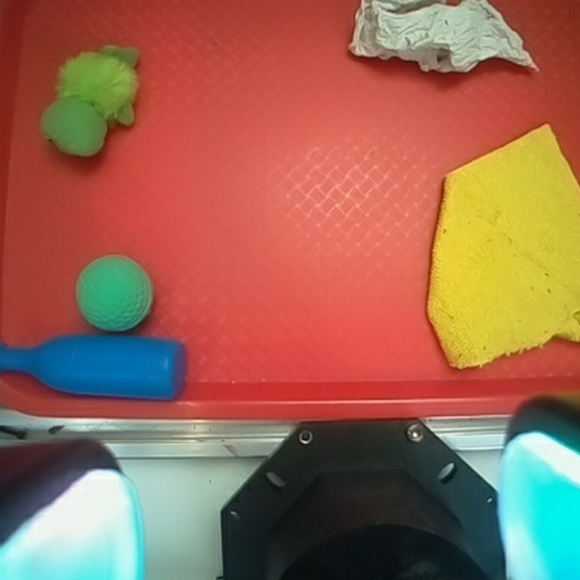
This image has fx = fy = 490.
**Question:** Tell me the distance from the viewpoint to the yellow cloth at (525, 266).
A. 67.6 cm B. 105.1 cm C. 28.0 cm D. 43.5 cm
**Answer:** C

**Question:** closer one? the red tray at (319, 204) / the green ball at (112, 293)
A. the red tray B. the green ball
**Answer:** B

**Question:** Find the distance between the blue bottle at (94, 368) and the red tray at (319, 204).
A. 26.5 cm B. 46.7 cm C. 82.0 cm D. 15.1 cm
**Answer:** D

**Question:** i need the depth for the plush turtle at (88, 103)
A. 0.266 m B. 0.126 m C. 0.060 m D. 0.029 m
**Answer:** A

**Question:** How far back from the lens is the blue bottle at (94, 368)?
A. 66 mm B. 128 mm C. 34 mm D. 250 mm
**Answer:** D

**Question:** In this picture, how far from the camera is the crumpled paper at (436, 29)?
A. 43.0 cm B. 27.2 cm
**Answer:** B

